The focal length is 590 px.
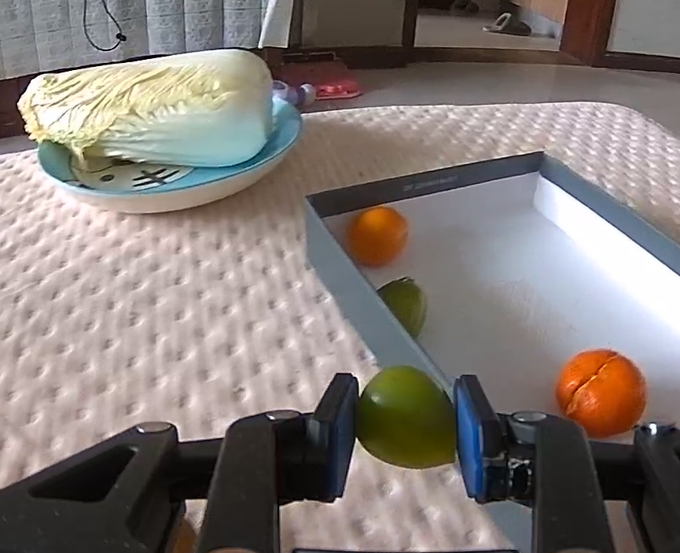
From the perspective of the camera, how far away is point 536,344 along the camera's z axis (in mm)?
283

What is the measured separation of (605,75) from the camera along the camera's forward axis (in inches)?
92.92

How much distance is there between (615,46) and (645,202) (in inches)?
95.57

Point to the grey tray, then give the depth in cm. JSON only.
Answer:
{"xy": [346, 270], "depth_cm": 27.7}

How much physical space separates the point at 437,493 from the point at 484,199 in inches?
8.28

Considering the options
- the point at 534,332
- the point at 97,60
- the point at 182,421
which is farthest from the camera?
the point at 97,60

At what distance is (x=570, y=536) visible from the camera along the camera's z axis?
2.49 inches

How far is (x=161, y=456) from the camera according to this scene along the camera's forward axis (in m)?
0.091

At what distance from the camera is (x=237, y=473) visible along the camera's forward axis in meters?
0.084

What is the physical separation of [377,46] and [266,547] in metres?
2.241

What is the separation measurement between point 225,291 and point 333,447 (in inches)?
8.50

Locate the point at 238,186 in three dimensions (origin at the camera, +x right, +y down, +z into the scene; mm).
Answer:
(-67, -58, 380)

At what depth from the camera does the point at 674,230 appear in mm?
380

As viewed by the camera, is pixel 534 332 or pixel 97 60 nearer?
pixel 534 332

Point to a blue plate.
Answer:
(220, 176)

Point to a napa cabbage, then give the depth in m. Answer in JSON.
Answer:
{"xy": [149, 109], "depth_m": 0.376}

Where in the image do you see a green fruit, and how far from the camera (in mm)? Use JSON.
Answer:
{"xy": [406, 416], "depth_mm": 137}

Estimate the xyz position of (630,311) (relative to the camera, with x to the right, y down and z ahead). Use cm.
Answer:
(16.3, 2.1, 30.3)

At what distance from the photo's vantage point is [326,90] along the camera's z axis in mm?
1796

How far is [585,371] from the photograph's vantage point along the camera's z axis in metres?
0.227

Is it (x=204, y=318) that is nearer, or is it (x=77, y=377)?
(x=77, y=377)
